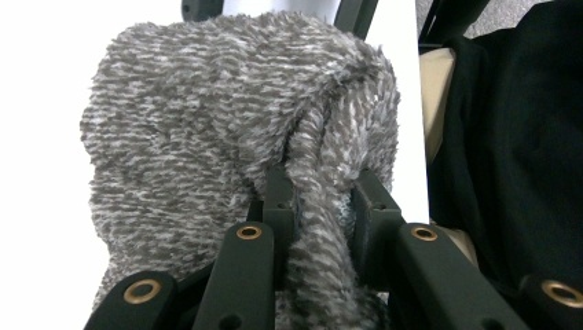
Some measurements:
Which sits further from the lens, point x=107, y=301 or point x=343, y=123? point x=343, y=123
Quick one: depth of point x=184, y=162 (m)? 0.105
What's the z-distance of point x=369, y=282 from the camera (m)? 0.078
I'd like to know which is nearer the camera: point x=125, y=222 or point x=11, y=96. point x=125, y=222
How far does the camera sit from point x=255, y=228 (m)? 0.072
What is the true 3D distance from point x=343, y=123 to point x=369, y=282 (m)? 0.046
